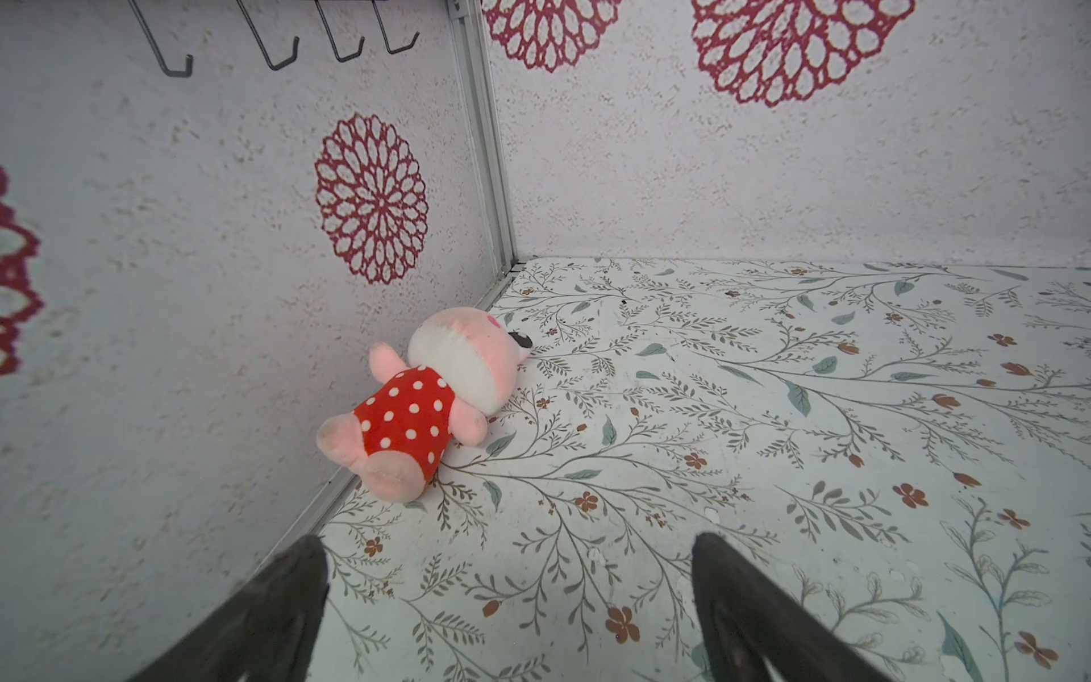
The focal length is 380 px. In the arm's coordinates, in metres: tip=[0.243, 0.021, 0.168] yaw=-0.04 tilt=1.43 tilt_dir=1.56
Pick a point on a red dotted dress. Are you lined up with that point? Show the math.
Red dotted dress: pixel (403, 415)
Spot straight below the gripper: below the image
Offset right in the image: about -0.103 m
Offset up in the image: about 0.165 m
Image right, in the arm's axes = (cos(yaw), sin(yaw)) = (cos(-0.04), sin(-0.04)) = (0.999, -0.040)
Image up, in the arm's axes = (-sin(yaw), cos(yaw)) = (0.040, 0.999)
Move = offset right * image right + offset up * image up = -0.103 * (0.999, -0.040) + 0.165 * (0.040, 0.999) = (-0.096, 0.169) m
Goal = tip + move = (0.243, 0.021) + (-0.096, 0.169) = (0.147, 0.190) m
Distance to move = sqrt((-0.096)^2 + 0.169^2) = 0.194 m
Lined up (within 0.02 m)? 0.194 >= 0.02, so no
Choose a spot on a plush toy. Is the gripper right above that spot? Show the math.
Plush toy: pixel (433, 401)
Spot straight below the gripper: below the image
Offset right in the image: about -0.083 m
Offset up in the image: about 0.180 m
Image right, in the arm's axes = (cos(yaw), sin(yaw)) = (cos(-0.04), sin(-0.04)) = (0.999, -0.040)
Image up, in the arm's axes = (-sin(yaw), cos(yaw)) = (0.040, 0.999)
Move = offset right * image right + offset up * image up = -0.083 * (0.999, -0.040) + 0.180 * (0.040, 0.999) = (-0.076, 0.183) m
Goal = tip + move = (0.243, 0.021) + (-0.076, 0.183) = (0.167, 0.204) m
Distance to move = sqrt((-0.076)^2 + 0.183^2) = 0.198 m
Lined up (within 0.02 m)? 0.198 >= 0.02, so no
